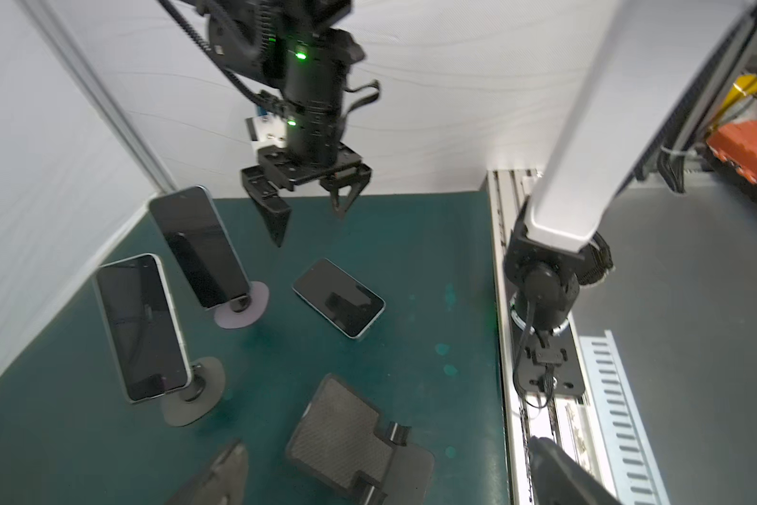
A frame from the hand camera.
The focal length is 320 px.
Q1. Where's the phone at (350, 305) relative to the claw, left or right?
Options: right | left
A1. left

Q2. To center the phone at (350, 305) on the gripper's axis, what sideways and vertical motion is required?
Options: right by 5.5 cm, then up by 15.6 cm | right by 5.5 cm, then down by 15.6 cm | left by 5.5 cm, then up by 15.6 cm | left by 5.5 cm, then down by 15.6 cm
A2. left by 5.5 cm, then down by 15.6 cm

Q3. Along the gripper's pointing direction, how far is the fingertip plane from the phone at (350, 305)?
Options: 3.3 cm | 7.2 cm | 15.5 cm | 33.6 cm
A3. 33.6 cm

